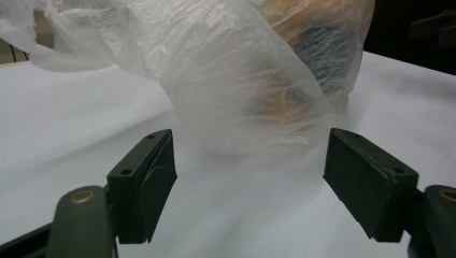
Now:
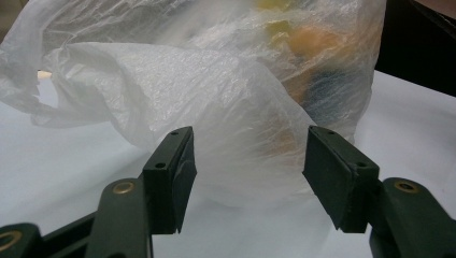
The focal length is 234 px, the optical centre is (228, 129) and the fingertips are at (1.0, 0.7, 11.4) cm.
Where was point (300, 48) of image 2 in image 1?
out of view
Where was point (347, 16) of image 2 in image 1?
out of view
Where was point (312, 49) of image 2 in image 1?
out of view
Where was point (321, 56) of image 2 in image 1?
[307, 2]
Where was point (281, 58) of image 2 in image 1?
[267, 3]
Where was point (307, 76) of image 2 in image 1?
[294, 22]
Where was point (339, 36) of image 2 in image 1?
out of view
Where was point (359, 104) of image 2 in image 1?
[349, 53]
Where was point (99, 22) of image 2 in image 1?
out of view
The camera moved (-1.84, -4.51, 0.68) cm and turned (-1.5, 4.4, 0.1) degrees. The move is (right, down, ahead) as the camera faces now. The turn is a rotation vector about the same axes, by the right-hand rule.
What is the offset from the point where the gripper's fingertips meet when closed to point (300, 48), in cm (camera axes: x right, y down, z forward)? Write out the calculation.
Same point in image 1: out of view, so can't triangulate
Depth by eye: about 15.6 cm
Right of the camera = (x - centre x) * depth / focal length = (300 - 228) * 15.6 / 234 = 4.8 cm
Down from the camera = (y - centre y) * depth / focal length = (48 - 129) * 15.6 / 234 = -5.4 cm
From the fingertips = (right, down, depth) - fingertips = (4.8, -5.4, 15.6) - (1.0, 0.7, 11.4) = (3.8, -6.1, 4.2) cm
Would closing now pinch that exact spot? no
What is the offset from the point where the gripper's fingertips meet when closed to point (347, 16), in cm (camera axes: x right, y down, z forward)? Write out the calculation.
Same point in image 1: out of view, so can't triangulate
Depth by eye: about 16.0 cm
Right of the camera: about 8.3 cm
Down from the camera: about -7.8 cm
From the fingertips = (right, down, depth) - fingertips = (8.3, -7.8, 16.0) - (1.0, 0.7, 11.4) = (7.3, -8.5, 4.6) cm
Would closing now pinch that exact spot? no
